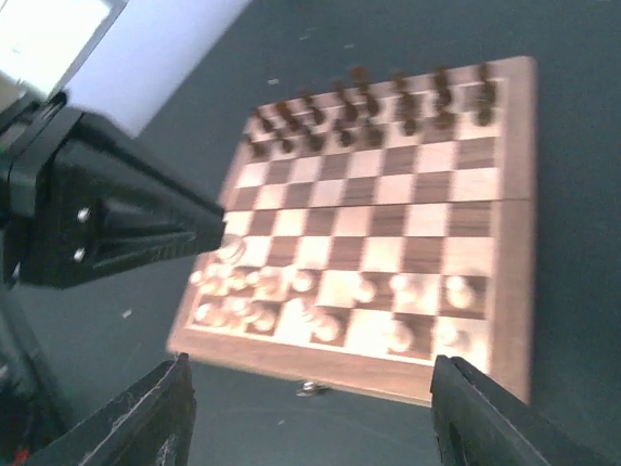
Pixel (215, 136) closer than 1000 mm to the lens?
Yes
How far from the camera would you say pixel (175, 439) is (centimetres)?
~8.3 cm
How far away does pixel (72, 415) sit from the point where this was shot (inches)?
~16.8 in
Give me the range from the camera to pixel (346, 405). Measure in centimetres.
~30.8 cm
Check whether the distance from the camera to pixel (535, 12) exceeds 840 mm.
No
